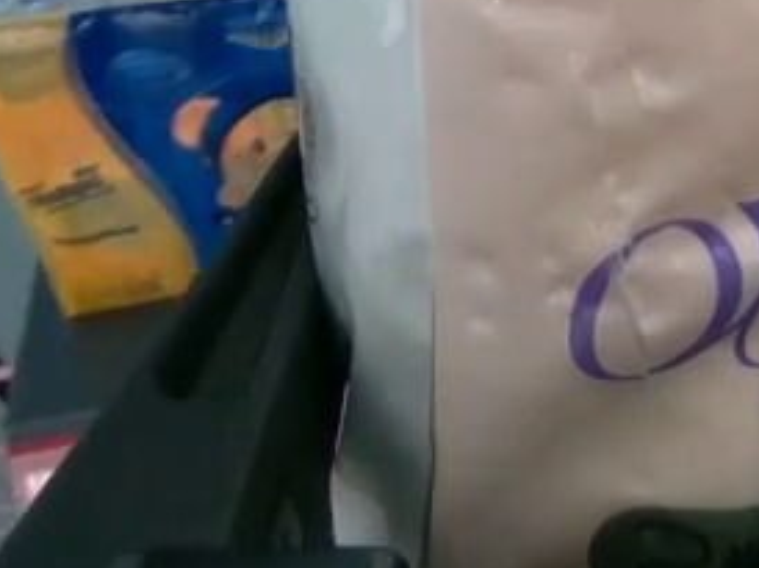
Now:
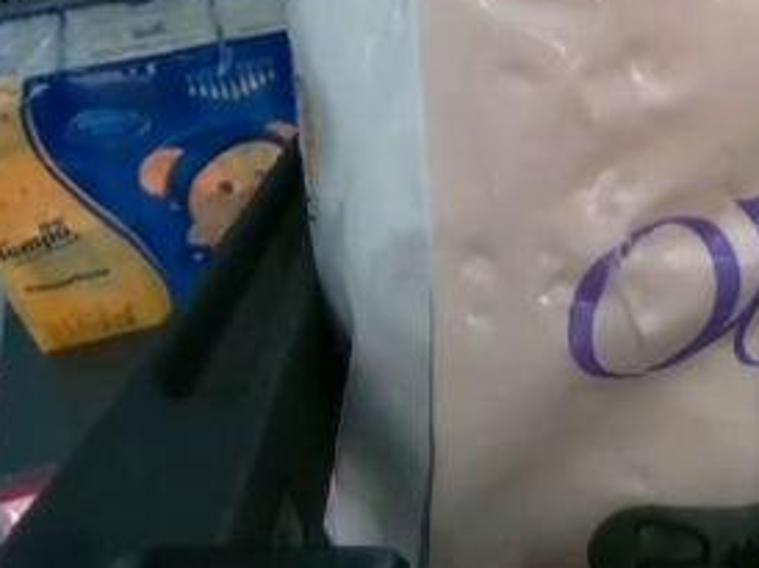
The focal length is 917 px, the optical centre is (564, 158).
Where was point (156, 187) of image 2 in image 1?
[190, 139]
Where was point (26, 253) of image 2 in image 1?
[58, 200]
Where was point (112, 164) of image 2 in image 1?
[149, 111]
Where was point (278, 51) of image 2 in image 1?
hidden
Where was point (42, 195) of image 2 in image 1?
[80, 138]
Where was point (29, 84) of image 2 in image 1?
[76, 18]
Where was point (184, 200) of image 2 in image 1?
[216, 156]
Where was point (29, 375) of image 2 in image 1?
[52, 344]
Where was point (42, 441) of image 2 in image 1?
[60, 400]
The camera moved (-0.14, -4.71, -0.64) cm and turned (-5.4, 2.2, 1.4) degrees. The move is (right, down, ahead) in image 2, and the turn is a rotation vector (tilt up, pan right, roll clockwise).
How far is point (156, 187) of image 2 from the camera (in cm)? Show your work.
In image 1: (190, 139)
Lens distortion: small
With the camera's turn undone = (190, 139) rotated by (5.4, -2.2, -1.4) degrees = (144, 61)
Disparity in y = 61 - 187 = -126 px
Pixels from centre = 61 - 158 = -97 px
Depth = (focal length * move down - pixels from centre * move ahead) / disparity = (917 * (-4.71) - (-97) * (-0.64)) / (-126) = (-4319.07 - 62.08) / (-126) = -4381.15 / (-126) = 34.8 cm
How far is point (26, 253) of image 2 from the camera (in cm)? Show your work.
In image 1: (58, 200)
Lens distortion: small
With the camera's turn undone = (58, 200) rotated by (5.4, -2.2, -1.4) degrees = (11, 127)
Disparity in y = 127 - 253 = -126 px
Pixels from centre = 127 - 158 = -31 px
Depth = (focal length * move down - pixels from centre * move ahead) / disparity = (917 * (-4.71) - (-31) * (-0.64)) / (-126) = (-4319.07 - 19.84) / (-126) = -4338.91 / (-126) = 34.4 cm
